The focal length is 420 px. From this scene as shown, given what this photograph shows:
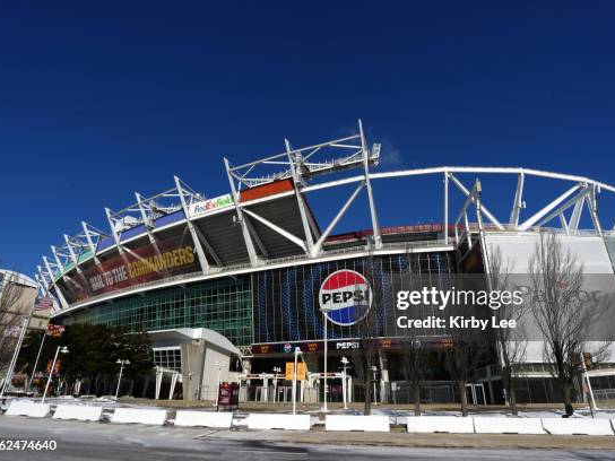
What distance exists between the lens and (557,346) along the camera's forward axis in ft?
93.1

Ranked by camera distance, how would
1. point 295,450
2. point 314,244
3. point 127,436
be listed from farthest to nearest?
point 314,244 → point 127,436 → point 295,450

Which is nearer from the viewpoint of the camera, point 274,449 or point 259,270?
point 274,449

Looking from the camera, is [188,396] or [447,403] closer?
[447,403]

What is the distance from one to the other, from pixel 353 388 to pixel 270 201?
29.1 meters

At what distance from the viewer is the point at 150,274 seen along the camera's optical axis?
7783cm

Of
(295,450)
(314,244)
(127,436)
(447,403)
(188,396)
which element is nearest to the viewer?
(295,450)

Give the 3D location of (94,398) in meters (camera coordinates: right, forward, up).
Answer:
(-25.11, 50.87, -19.80)

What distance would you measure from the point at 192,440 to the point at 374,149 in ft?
165

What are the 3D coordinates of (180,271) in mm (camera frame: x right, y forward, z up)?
(-22190, 74879, -7215)

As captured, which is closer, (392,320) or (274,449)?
(274,449)

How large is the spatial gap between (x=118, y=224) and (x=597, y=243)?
7627 cm

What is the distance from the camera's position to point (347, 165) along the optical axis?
6175 centimetres

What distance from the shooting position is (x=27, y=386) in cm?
7210

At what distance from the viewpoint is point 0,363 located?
49.0 metres

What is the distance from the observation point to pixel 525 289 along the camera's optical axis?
45.2 metres

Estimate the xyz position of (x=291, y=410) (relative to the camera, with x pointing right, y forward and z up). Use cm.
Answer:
(-140, 3653, -1550)

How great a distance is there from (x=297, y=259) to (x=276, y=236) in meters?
6.11

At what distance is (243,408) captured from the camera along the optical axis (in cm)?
3996

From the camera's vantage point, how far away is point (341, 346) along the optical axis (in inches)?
2229

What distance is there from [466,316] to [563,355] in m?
13.3

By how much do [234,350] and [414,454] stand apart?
5285cm

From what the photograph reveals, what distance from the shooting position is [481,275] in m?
49.9
